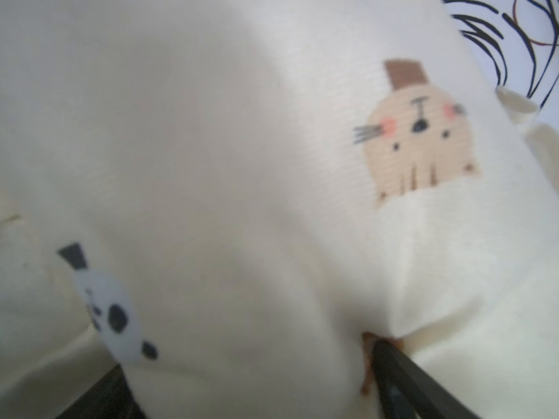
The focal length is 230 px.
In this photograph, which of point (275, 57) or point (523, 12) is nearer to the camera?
point (275, 57)

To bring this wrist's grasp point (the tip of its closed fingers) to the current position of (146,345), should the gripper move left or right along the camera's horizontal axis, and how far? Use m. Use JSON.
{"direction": "left", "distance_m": 0.038}

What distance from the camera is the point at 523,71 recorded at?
36.5 centimetres

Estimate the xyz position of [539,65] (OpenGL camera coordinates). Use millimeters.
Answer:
(360, 188, -355)

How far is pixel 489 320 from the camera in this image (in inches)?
3.74

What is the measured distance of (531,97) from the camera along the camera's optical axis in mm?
380

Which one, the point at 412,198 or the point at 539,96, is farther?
the point at 539,96

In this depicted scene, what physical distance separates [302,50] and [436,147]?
5.1cm

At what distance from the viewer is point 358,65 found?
0.228 ft

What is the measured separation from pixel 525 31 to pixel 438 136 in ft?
1.411

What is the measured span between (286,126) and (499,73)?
0.480 m

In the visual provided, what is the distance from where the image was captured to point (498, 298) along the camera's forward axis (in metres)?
0.093

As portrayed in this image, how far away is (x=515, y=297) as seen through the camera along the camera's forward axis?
95 mm

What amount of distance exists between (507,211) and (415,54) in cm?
5.9

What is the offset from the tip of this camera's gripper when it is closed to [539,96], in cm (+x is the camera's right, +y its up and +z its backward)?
(38.9, 20.8, -28.2)

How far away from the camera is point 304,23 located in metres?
0.066

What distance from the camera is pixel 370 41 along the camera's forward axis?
0.071m

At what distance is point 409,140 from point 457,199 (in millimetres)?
26

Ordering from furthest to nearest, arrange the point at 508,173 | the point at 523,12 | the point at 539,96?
the point at 539,96 → the point at 523,12 → the point at 508,173

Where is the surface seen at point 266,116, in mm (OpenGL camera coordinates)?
(-4, 25, -66)

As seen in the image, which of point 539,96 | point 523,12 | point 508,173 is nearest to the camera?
point 508,173

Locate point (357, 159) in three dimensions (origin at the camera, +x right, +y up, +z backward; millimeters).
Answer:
(23, 14, -72)

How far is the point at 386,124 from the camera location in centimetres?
7.3

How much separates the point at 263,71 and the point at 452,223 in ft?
0.254

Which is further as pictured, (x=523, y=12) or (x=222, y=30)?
(x=523, y=12)

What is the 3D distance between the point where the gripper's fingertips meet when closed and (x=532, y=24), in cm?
49.7

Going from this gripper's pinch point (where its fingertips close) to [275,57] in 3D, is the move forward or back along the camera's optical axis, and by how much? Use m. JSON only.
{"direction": "back", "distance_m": 0.029}
